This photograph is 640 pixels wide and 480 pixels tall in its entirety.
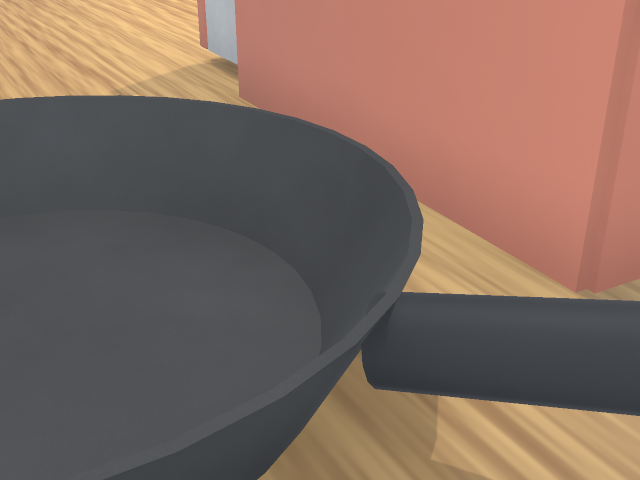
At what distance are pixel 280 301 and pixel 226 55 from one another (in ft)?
1.116

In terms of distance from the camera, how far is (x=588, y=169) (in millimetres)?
234

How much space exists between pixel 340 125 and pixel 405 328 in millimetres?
232

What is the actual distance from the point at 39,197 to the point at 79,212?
17 millimetres

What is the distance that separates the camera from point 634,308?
0.138m

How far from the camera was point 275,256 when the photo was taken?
266 mm

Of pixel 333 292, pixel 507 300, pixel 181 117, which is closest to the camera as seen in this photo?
pixel 507 300

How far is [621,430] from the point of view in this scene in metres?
0.187

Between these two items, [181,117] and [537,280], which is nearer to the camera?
[537,280]

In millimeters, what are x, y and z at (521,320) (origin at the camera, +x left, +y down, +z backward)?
(-39, 16, -143)

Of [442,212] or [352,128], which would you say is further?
[352,128]

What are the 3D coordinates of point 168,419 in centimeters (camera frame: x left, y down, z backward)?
(3.8, 4.5, -18.5)

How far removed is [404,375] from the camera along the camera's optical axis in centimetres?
15.3

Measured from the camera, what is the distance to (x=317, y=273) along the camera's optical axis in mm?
244

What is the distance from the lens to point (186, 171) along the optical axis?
29.9 centimetres

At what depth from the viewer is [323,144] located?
0.264 metres

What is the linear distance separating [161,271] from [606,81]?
0.156 m

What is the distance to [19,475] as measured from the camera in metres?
0.168

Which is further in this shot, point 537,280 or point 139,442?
point 537,280

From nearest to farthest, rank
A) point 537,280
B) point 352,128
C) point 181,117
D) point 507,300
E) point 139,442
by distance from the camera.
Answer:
point 507,300, point 139,442, point 537,280, point 181,117, point 352,128

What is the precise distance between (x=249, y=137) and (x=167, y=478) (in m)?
0.184

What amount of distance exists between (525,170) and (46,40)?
0.532 meters

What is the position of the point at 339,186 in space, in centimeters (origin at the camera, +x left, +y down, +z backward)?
(-0.7, -1.8, -25.1)
